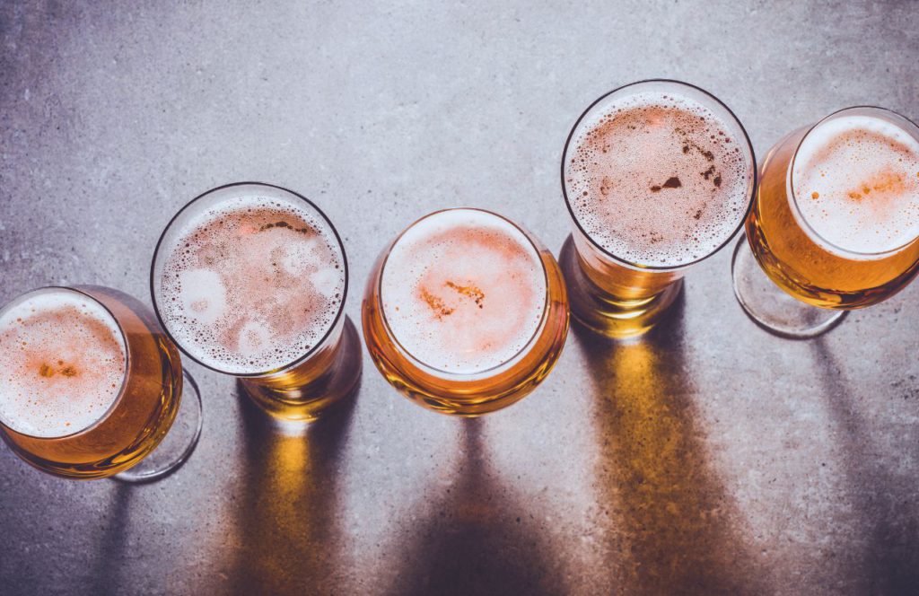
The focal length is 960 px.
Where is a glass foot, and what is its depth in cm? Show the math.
Position in the image: (775, 301)
Endpoints: (730, 266), (819, 334)
Size in the image = sqrt((819 - 730)**2 + (334 - 266)**2) = 112 px
True size ~ 6.0 cm
Distance from the camera = focal length * true size / size in the image = 960 * 6.0 / 112 = 51.4 cm
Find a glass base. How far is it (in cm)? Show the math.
Position in the image: (610, 305)
Endpoints: (565, 282), (659, 321)
Size in the image = sqrt((659 - 565)**2 + (321 - 282)**2) = 102 px
True size ~ 5.4 cm
Distance from the camera = focal length * true size / size in the image = 960 * 5.4 / 102 = 50.8 cm
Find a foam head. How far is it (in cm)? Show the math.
Position in the image: (249, 278)
Endpoints: (161, 315), (337, 242)
Size in the image = sqrt((337 - 161)**2 + (315 - 242)**2) = 191 px
True size ~ 8.9 cm
Distance from the camera = focal length * true size / size in the image = 960 * 8.9 / 191 = 44.7 cm
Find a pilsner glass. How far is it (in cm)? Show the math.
Position in the image: (649, 198)
Endpoints: (599, 331), (691, 86)
Size in the image = sqrt((691 - 599)**2 + (331 - 86)**2) = 262 px
True size ~ 12.2 cm
Distance from the camera = focal length * true size / size in the image = 960 * 12.2 / 262 = 44.7 cm
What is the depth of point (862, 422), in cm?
50.5
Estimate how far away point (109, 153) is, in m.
0.52
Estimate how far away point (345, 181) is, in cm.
51.7
